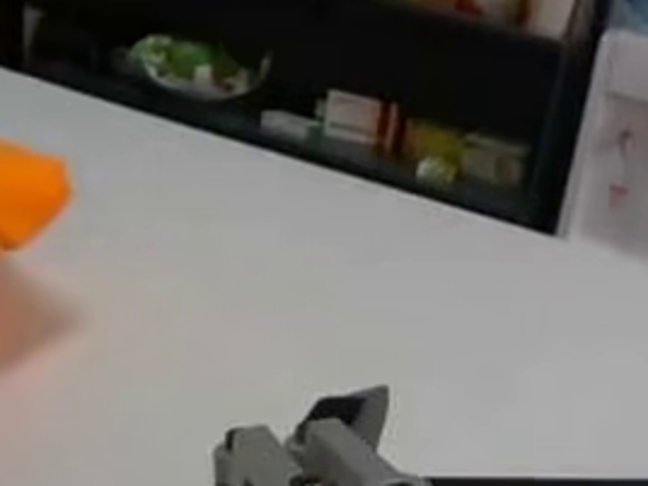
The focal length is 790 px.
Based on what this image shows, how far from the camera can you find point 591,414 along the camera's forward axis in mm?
409

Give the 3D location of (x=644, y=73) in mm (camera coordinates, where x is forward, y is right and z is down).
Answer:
(1397, 599, -319)

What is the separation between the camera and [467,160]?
1896 millimetres

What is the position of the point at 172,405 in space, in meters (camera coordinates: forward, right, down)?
(0.392, -0.066, 0.074)

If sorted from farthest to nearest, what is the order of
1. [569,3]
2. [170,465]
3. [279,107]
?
1. [279,107]
2. [569,3]
3. [170,465]

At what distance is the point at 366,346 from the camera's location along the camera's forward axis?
45.4 cm

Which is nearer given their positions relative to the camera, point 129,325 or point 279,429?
point 279,429

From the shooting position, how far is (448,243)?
60.7cm

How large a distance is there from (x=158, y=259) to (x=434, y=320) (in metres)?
0.177

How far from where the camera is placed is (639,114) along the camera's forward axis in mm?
1441

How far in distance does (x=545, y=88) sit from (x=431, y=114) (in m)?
0.310

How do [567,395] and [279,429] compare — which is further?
[567,395]

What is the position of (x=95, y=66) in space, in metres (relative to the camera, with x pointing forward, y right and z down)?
(2.264, -0.584, -0.470)

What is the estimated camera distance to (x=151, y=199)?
0.617m

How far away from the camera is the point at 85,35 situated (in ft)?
7.589

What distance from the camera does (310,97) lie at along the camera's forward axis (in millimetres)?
2169

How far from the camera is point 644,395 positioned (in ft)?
1.414

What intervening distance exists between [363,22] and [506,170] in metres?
0.535

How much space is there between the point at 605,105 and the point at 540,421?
1198 mm

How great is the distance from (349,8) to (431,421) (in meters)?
1.779

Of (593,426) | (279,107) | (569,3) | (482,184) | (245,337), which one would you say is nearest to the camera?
(593,426)

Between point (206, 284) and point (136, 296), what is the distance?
0.041m

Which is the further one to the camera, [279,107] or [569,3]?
[279,107]
